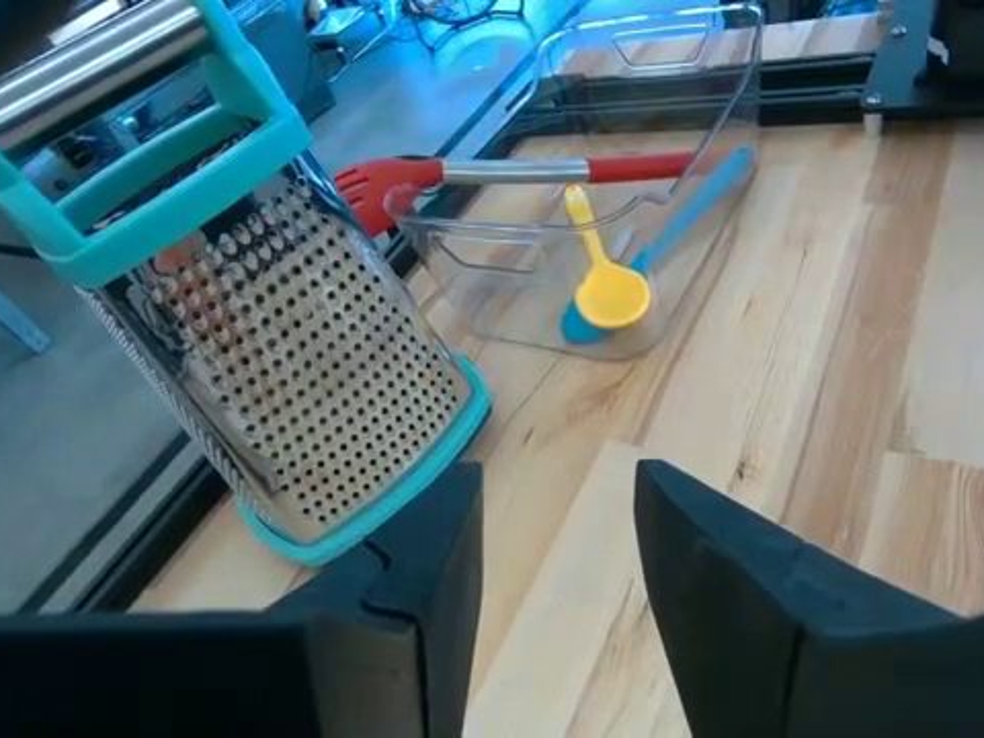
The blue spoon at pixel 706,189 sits 17.9in from the camera.
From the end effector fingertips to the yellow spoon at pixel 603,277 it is 12.5in.
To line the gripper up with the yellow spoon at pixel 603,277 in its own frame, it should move 2.0in right and 1.1in down.
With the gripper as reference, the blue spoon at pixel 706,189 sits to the right.
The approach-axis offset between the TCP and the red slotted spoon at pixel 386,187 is 13.7in.
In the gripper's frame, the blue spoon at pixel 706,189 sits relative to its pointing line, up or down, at 0.8in up.
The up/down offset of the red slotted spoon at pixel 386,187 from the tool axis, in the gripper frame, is 0.9in up.
